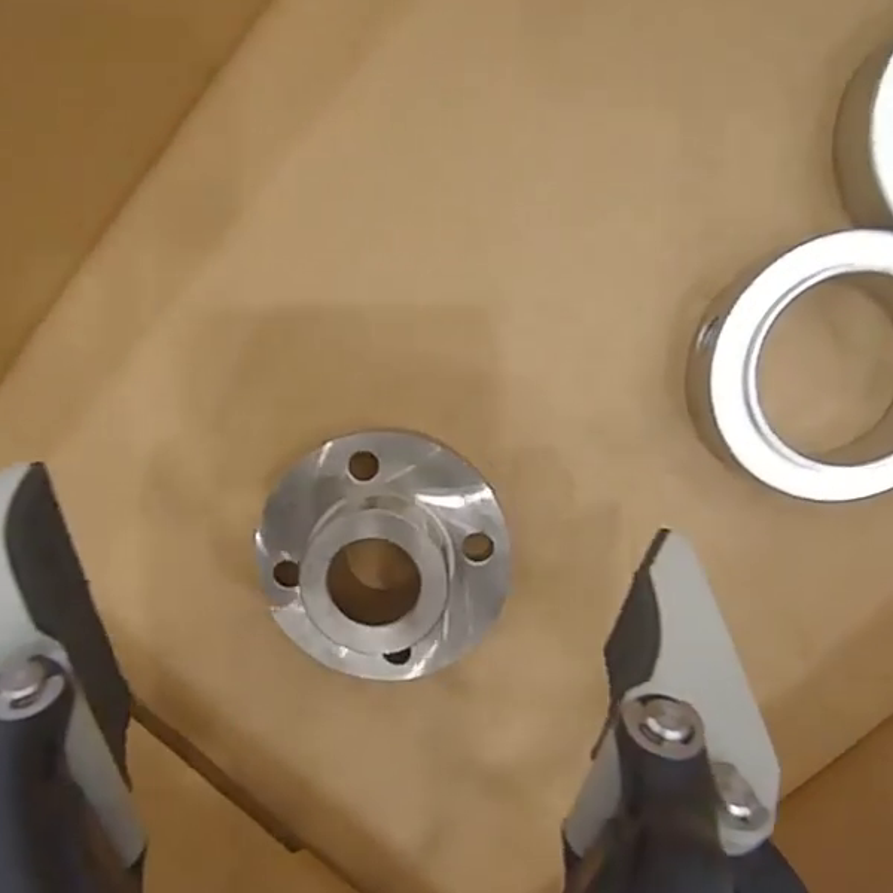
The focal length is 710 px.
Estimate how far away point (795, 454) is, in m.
0.133
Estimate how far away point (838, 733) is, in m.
0.155
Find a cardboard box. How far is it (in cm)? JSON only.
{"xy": [154, 113], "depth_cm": 13.8}
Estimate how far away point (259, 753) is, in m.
0.178
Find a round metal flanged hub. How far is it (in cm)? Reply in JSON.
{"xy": [378, 539], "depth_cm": 15.7}
